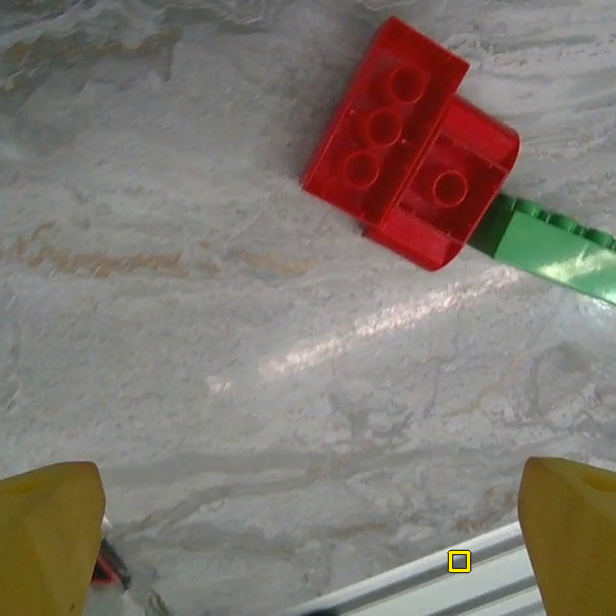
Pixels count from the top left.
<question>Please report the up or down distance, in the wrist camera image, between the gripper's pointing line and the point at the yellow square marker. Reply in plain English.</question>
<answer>In the end effector frame, the vertical misalignment between the approach axis and the point at the yellow square marker is 6.8in down.</answer>
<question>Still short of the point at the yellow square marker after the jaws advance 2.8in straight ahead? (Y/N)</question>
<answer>Y</answer>
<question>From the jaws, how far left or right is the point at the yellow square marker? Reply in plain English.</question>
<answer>The left-right offset of the point at the yellow square marker with respect to the end effector is 3.1in right.</answer>
